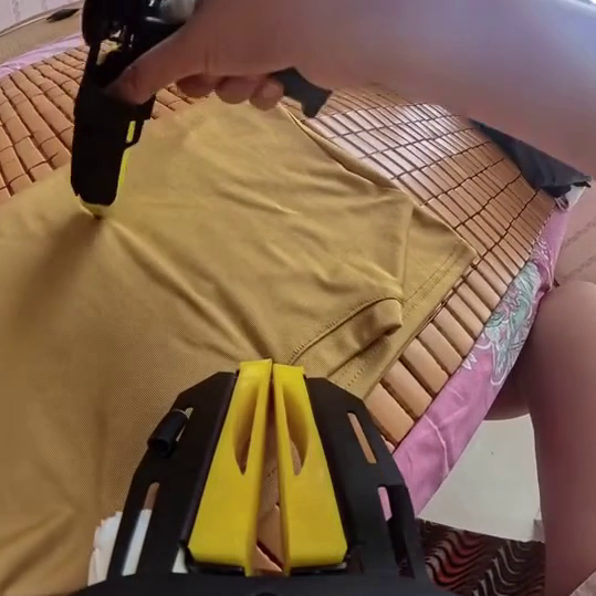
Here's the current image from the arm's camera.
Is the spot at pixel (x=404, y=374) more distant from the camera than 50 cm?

no

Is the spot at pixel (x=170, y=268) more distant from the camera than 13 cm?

yes

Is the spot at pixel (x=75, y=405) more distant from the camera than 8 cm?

yes

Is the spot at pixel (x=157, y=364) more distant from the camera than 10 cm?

yes

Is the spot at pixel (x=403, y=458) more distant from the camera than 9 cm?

yes

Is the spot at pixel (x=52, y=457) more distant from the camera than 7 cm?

yes

